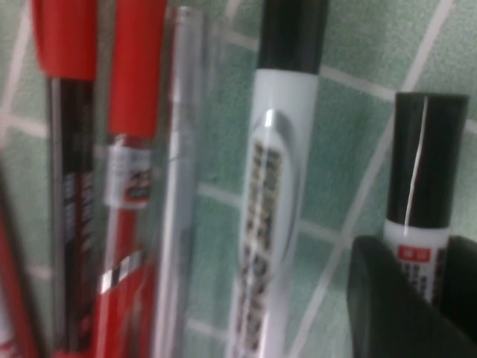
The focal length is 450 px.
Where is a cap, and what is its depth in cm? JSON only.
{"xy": [429, 119], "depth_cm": 10.2}
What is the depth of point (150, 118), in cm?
11.2
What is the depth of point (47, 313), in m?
0.140
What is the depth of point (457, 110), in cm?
10.1
